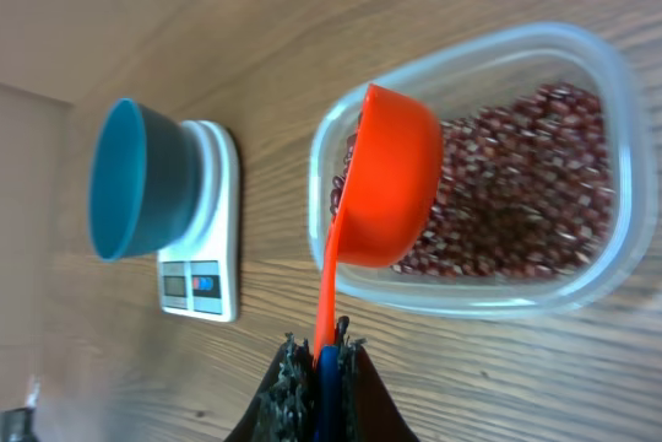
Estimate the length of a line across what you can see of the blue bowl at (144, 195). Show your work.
True size ≈ 13.7 cm
Opposite edges: (137, 254), (153, 111)
Apparent size = √((153 − 137)² + (254 − 111)²) = 144 px
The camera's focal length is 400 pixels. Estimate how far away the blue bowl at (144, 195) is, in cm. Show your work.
Depth = focal length × true size ÷ apparent size = 400 × 13.7 ÷ 144 = 38.1 cm
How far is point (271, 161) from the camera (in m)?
0.393
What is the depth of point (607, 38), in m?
0.203
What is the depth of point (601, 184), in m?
0.165
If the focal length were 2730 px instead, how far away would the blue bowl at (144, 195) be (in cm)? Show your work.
Depth = focal length × true size ÷ apparent size = 2730 × 13.7 ÷ 144 = 259.7 cm
